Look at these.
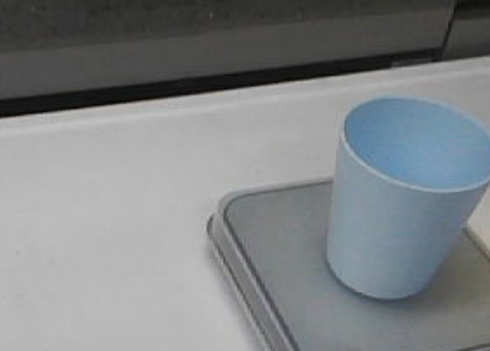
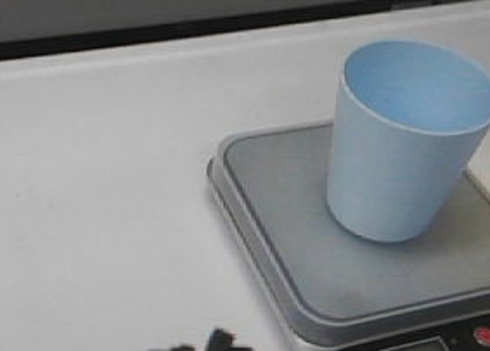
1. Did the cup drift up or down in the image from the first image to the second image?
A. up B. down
A
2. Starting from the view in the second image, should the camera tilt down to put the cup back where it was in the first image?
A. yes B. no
B
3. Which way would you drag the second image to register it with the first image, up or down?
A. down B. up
A
